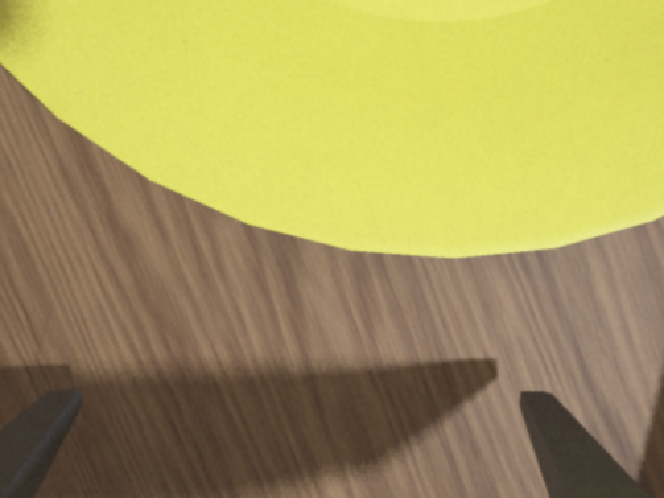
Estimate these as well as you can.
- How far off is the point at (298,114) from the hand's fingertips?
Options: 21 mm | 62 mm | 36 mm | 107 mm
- 62 mm
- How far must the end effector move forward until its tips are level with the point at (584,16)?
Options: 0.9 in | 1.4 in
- 1.4 in
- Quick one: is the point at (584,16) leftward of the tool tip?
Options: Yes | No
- No
